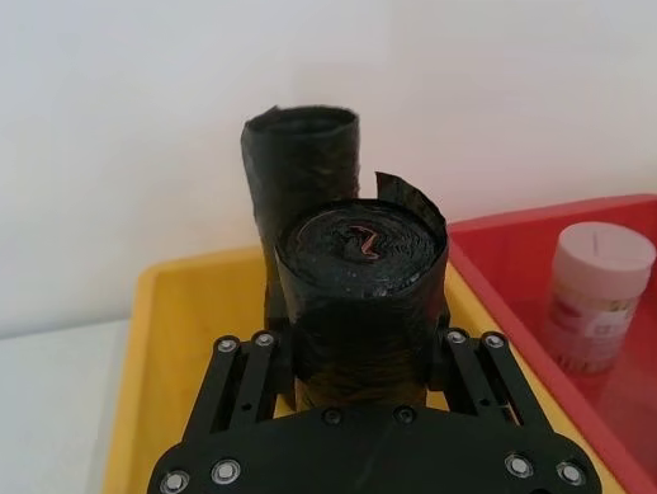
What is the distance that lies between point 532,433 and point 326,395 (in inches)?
2.53

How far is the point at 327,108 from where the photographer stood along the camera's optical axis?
0.232m

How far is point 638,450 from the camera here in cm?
26.6

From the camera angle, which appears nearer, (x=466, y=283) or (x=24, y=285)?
(x=466, y=283)

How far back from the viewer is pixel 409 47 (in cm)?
32.9

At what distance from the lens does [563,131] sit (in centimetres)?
38.0

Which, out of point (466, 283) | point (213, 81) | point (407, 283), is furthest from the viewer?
point (213, 81)

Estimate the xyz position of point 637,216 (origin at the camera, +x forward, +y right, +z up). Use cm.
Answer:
(35.8, 22.6, 2.2)

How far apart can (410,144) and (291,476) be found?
294mm

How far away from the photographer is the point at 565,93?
0.364m

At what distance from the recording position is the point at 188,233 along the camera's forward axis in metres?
0.371

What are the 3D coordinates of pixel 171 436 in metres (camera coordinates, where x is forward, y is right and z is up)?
(0.260, -0.082, -0.099)

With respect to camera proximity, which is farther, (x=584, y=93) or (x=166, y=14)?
(x=584, y=93)

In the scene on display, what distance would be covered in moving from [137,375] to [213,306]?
97 mm

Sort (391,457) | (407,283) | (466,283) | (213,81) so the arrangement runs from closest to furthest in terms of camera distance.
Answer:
(391,457)
(407,283)
(466,283)
(213,81)

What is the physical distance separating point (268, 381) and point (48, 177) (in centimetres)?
26.9

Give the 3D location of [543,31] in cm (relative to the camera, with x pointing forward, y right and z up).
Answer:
(33.9, 14.7, 14.8)

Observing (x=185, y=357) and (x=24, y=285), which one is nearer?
(x=185, y=357)

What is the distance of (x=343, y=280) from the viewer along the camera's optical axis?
0.138m

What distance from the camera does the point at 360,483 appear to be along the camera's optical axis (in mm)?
99

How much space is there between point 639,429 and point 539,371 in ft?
0.356

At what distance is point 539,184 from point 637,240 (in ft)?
0.401

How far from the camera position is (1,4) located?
28.4 centimetres
